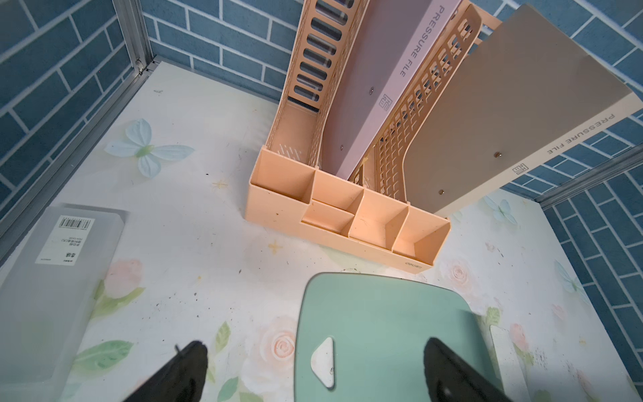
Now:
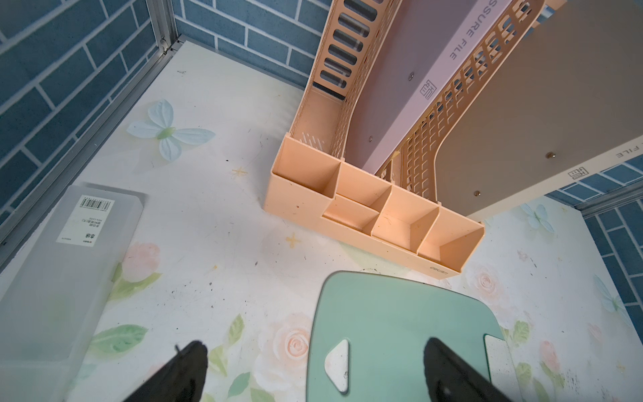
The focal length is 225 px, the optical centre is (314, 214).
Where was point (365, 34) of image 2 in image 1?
[332, 52]
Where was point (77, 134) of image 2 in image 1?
[52, 156]
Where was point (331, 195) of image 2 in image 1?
[307, 201]
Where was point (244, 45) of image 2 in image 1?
[219, 64]
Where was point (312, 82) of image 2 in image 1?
[287, 97]
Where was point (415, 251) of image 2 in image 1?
[390, 249]
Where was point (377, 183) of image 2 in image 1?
[351, 188]
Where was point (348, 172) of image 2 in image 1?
[323, 178]
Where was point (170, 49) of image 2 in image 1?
[145, 70]
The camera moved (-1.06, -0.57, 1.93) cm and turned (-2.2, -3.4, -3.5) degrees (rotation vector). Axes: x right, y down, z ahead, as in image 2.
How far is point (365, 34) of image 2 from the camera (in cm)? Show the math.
In image 1: (332, 52)
Lens distortion: small, but non-square pixels can throw off triangulation
Estimated depth ≈ 41.5 cm
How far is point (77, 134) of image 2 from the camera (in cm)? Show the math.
In image 1: (52, 156)
Lens distortion: small
Corrected for the turn = (52, 156) rotated by (2.2, 3.4, 3.5) degrees = (83, 136)
Shift in x = 83 − 77 = 6 px, too small to triangulate
Estimated depth ≈ 36.5 cm
